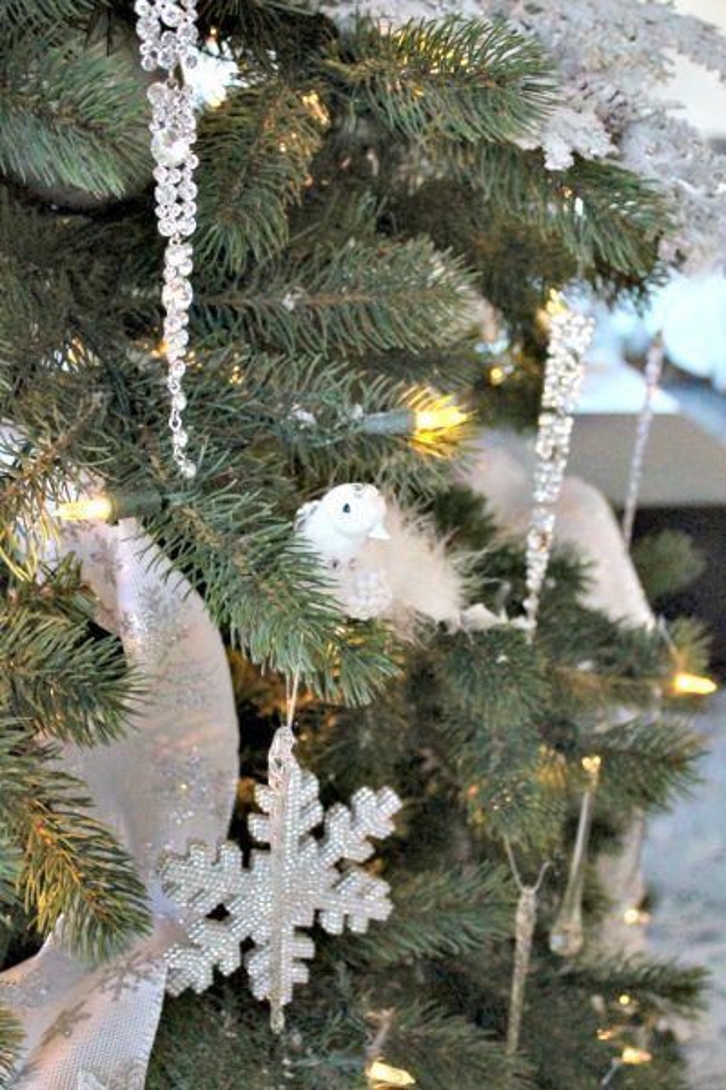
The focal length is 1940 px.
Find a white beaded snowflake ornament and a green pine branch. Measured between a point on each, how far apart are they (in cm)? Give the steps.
White beaded snowflake ornament: at (280, 881), depth: about 80.1 cm
Green pine branch: at (345, 300), depth: about 78.4 cm
Difference across the image: about 23.9 cm
Depth difference = 80.1 - 78.4 = 1.7 cm
Straight-line distance = sqrt(difference across the image^2 + depth difference^2) = sqrt(23.9^2 + 1.7^2) = 24.0 cm
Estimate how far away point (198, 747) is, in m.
0.820
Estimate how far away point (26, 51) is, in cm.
70.8
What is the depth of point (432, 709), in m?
0.956
